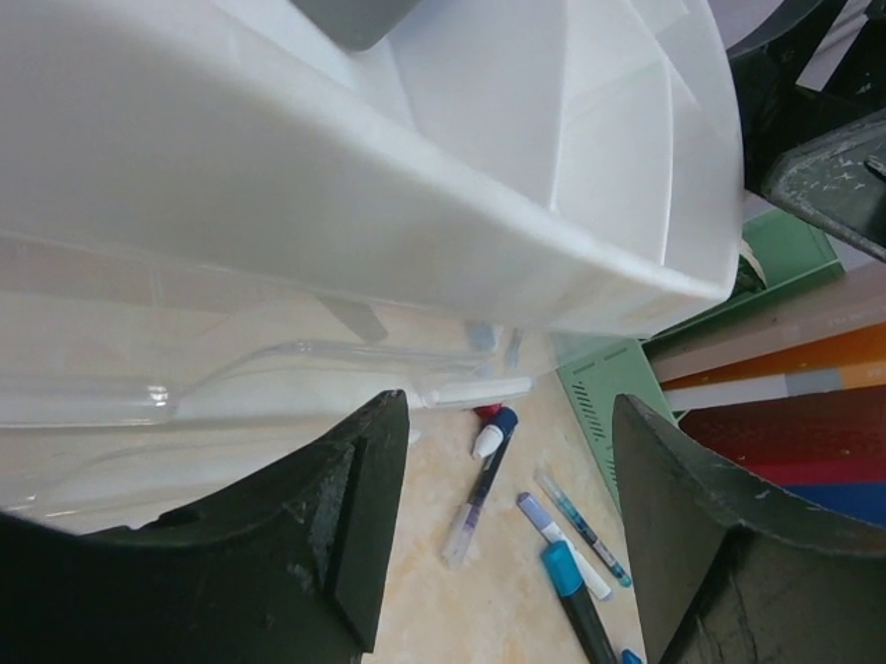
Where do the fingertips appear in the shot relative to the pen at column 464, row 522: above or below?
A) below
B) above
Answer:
B
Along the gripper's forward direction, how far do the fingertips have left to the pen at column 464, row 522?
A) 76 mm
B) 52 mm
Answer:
A
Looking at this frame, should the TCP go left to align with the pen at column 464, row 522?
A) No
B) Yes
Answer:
B
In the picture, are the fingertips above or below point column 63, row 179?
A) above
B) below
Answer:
B
